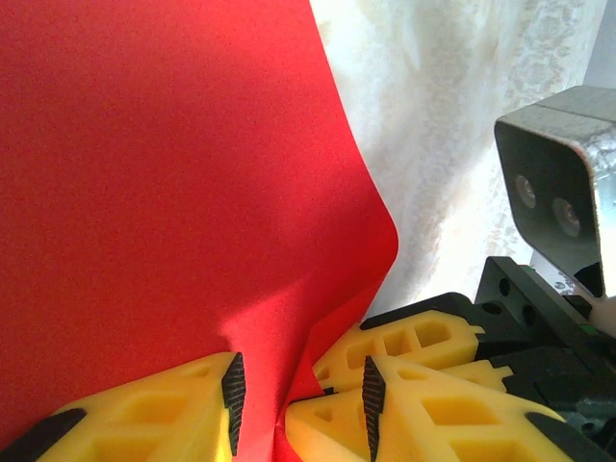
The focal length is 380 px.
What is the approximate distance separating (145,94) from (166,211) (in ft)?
0.066

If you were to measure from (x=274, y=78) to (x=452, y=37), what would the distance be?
97 millimetres

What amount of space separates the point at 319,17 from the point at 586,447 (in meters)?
0.095

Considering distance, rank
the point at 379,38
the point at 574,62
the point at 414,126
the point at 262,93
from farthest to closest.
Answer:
the point at 574,62
the point at 414,126
the point at 379,38
the point at 262,93

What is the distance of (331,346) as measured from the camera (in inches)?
5.12

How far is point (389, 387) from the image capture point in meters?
0.074

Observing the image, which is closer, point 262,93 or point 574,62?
point 262,93

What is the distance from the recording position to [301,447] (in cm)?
11.2

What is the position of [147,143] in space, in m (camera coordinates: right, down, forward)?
(-0.026, -0.015, 0.063)

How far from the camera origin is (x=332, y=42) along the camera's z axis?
0.303 ft

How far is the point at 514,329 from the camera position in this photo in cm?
11.7

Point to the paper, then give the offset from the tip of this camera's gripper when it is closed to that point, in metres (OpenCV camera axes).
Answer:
(173, 173), offset (-0.024, -0.045, -0.025)

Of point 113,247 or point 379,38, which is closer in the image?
point 113,247

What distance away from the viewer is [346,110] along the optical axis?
10.4 centimetres

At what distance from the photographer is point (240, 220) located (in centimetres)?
8.4

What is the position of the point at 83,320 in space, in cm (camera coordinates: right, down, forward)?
(-3.7, 1.5, 6.4)

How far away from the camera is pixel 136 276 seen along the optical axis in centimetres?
6.9

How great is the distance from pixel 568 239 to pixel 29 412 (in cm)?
12.5
